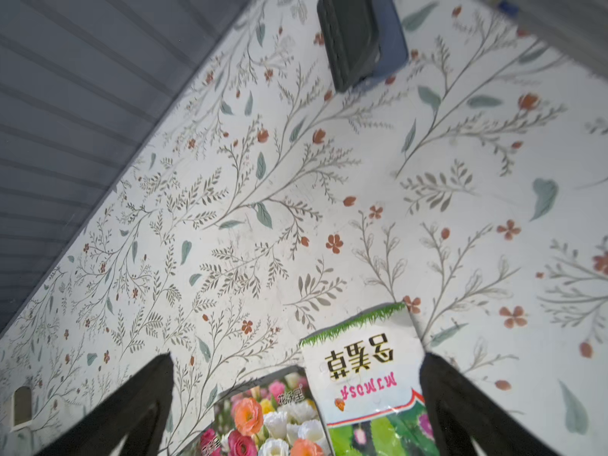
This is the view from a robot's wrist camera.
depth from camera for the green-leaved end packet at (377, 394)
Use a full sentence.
The distance from the camera to the green-leaved end packet at (377, 394) is 20.8cm.
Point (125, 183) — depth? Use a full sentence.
In this image, the depth of point (125, 183) is roughly 43.4cm.
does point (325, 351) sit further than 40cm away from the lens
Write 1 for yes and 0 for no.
0
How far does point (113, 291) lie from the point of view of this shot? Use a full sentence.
From the look of it, point (113, 291) is 40.3cm from the camera.
